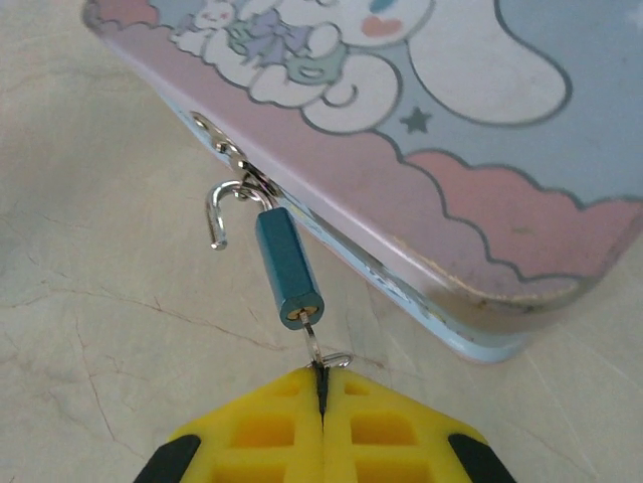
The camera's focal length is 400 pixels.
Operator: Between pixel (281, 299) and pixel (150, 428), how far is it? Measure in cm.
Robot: About 9.7 cm.
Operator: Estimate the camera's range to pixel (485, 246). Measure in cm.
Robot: About 6.5 cm.
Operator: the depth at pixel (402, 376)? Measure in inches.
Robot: About 5.0 in.
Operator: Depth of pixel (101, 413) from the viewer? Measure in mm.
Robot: About 156 mm.
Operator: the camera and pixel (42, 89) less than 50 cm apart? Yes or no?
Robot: Yes.
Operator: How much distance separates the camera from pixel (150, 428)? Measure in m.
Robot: About 0.146 m.
